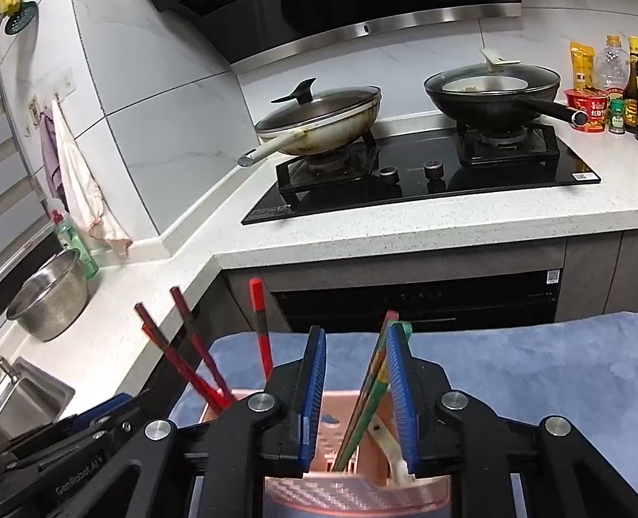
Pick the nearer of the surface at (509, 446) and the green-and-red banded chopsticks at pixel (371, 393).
the surface at (509, 446)

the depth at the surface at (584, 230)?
0.434 m

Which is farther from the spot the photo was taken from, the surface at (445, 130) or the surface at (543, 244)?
the surface at (445, 130)

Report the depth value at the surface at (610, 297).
0.500 m

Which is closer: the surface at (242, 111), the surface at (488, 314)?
the surface at (488, 314)

